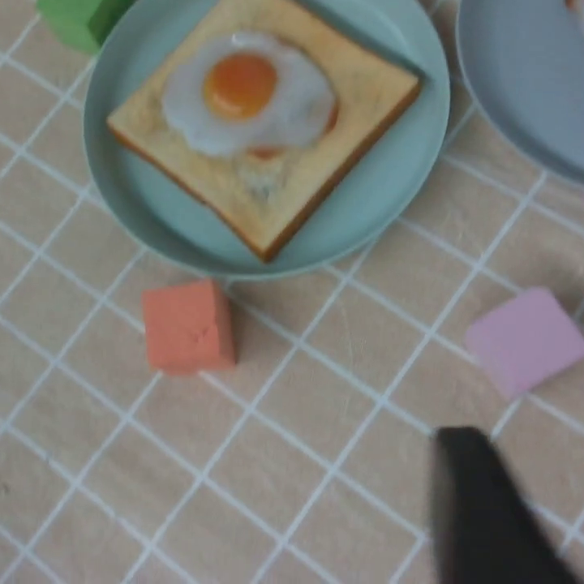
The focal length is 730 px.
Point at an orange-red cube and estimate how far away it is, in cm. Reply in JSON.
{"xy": [183, 309], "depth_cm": 33.4}
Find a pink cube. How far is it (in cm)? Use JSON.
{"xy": [526, 341], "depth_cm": 30.5}
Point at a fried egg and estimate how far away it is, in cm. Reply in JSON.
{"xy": [248, 100], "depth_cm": 36.9}
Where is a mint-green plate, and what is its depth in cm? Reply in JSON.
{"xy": [169, 221], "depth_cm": 38.4}
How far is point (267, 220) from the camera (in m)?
0.356
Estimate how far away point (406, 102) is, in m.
0.368
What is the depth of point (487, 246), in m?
0.353
